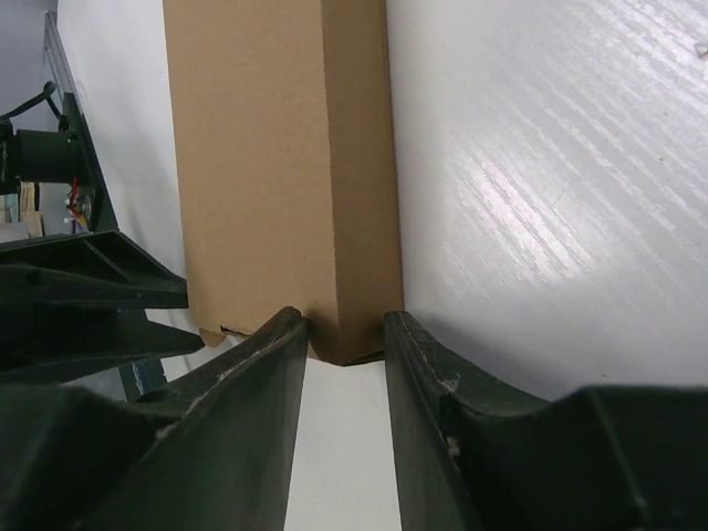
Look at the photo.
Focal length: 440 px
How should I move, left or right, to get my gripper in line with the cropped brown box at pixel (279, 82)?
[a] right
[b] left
b
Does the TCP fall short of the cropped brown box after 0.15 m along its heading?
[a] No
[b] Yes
a
